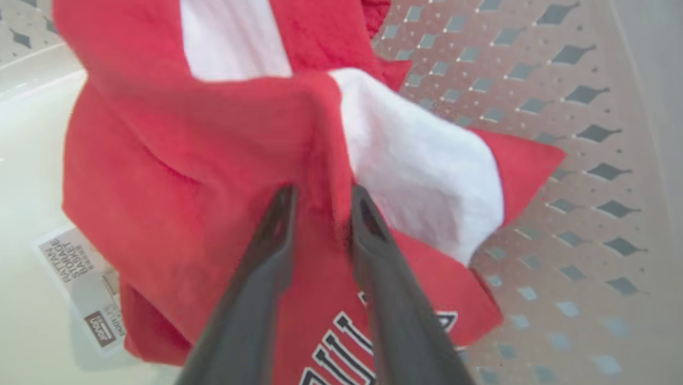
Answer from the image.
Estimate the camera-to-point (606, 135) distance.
Approx. 88 millimeters
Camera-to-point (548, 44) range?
Approx. 89 millimeters
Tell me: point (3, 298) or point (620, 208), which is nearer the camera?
Point (620, 208)
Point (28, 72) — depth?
Approx. 126 millimeters
